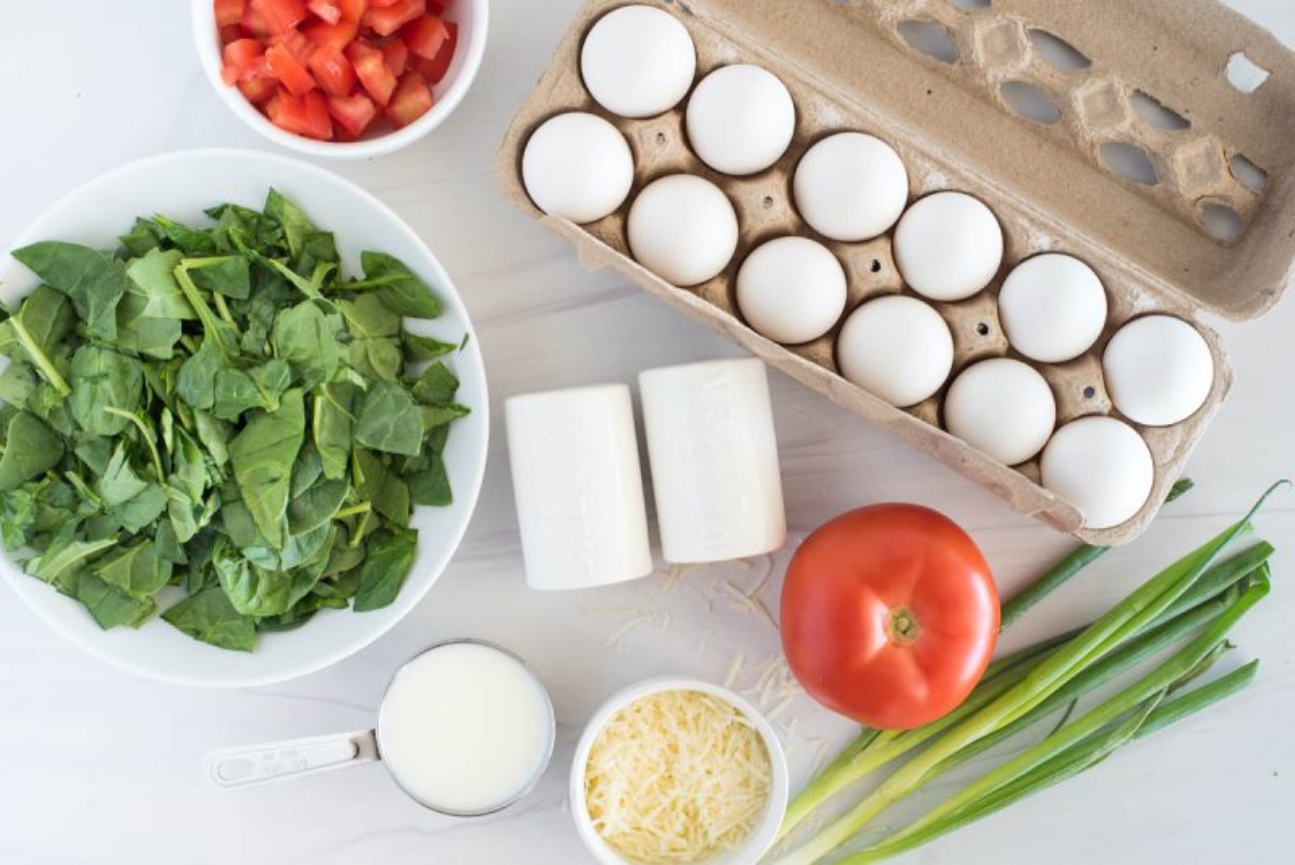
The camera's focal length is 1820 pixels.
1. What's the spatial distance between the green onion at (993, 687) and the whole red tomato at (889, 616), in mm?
88 mm
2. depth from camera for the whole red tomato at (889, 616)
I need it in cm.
71.8 cm
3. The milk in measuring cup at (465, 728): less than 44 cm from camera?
nope
